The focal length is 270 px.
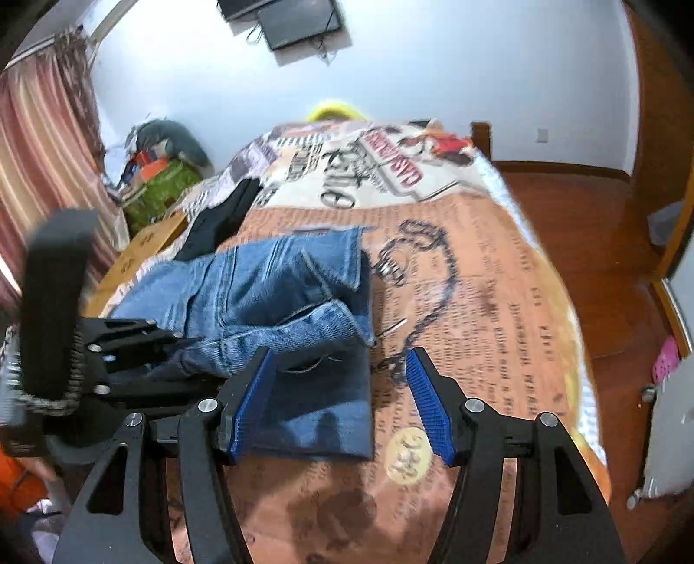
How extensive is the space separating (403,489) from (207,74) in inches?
74.83

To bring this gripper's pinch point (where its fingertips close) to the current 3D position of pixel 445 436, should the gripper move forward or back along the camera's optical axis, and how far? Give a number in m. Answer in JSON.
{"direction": "back", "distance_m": 0.064}

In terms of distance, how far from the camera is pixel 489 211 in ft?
1.00

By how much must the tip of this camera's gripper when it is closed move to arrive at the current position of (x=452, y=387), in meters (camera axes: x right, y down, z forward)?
(0.038, -0.002, -0.046)

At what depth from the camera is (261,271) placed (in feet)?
0.72

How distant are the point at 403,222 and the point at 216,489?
0.34 meters

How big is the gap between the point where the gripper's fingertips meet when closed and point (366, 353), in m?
0.07

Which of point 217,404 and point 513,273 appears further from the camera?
point 513,273

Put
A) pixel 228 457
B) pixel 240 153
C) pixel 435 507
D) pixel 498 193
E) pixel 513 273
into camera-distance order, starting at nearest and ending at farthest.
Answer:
1. pixel 228 457
2. pixel 435 507
3. pixel 513 273
4. pixel 498 193
5. pixel 240 153

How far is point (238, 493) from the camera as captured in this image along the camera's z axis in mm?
142

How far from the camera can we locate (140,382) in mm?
102

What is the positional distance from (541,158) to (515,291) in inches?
66.20

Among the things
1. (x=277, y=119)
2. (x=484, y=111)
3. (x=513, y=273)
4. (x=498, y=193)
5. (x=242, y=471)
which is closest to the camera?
(x=242, y=471)

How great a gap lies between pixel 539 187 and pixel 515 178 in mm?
161

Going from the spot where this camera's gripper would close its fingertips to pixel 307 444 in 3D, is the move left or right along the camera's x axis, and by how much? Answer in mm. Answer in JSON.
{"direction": "left", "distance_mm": 22}

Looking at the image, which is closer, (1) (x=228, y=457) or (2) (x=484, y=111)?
(1) (x=228, y=457)

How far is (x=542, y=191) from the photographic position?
1.13 m

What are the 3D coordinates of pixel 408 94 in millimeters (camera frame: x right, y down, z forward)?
(363, -1028, 1132)

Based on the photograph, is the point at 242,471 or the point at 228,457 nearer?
the point at 228,457

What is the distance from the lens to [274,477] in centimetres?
15.0

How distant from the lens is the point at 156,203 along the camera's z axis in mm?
1328

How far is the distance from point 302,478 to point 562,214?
4.970ft

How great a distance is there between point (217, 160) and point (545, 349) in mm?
1944

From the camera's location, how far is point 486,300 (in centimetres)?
22.5

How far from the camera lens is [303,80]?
113.6cm

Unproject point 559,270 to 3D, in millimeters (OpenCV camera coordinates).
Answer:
(870, -67, 804)

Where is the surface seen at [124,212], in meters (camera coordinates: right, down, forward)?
(-1.520, -0.525, 1.382)
